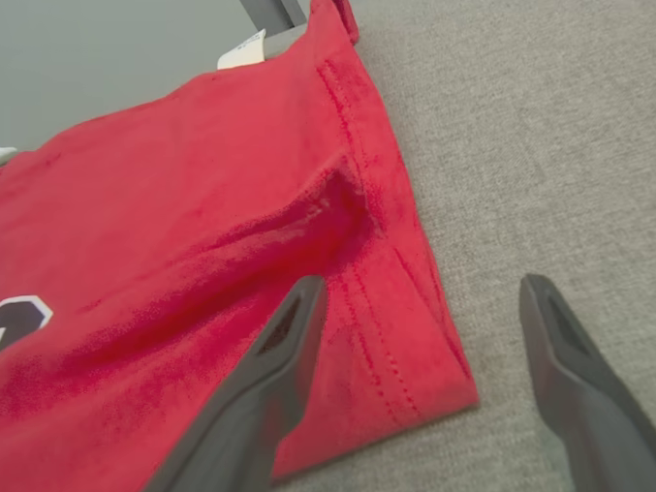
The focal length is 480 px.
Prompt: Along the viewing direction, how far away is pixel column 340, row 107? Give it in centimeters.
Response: 16.8

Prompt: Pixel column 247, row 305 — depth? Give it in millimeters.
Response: 139

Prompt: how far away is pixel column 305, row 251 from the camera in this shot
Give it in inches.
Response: 5.3

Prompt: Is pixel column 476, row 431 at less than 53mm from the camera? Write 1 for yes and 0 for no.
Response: 0

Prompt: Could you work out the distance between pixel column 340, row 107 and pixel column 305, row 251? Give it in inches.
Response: 2.4

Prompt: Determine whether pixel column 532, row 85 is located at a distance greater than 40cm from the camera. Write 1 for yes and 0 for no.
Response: 0

